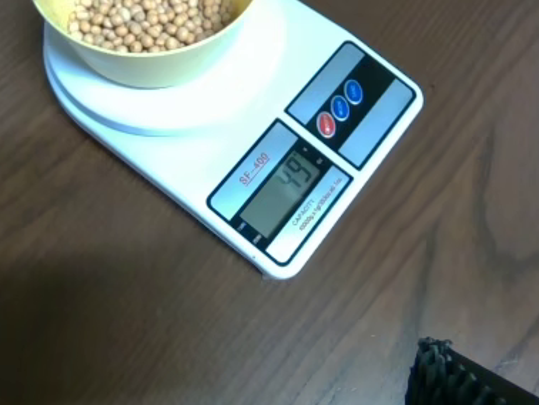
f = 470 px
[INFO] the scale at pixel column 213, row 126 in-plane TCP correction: right by 7 mm, up by 2 mm
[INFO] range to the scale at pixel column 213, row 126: 257 mm
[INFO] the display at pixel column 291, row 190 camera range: 254 mm
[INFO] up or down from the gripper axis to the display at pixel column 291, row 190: down
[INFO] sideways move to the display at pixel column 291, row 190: right by 50 mm
